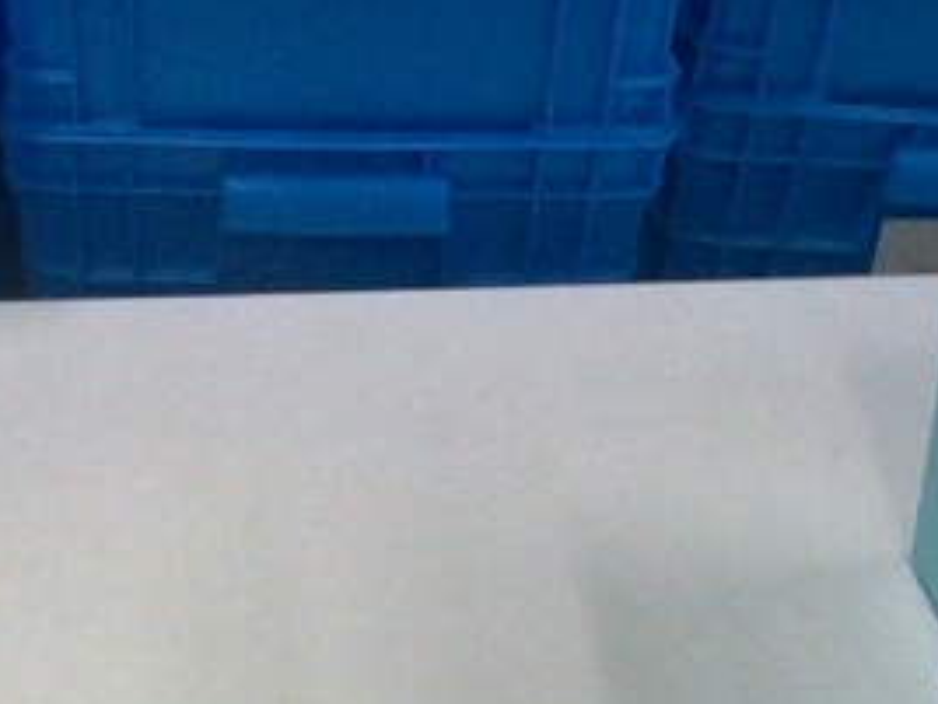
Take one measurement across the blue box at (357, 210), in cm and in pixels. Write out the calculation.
Real size ≈ 29.4 cm
Edges: (19, 210), (645, 210)
Apparent size = 645 − 19 = 626 px
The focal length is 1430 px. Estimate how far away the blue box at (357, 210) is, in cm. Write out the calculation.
Depth = focal length × real size / apparent size = 1430 × 29.4 / 626 = 67.2 cm
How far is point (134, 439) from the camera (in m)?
0.53
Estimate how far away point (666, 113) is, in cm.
65.0
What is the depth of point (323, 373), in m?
0.57
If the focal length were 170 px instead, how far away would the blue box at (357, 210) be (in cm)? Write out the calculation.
Depth = focal length × real size / apparent size = 170 × 29.4 / 626 = 8.0 cm
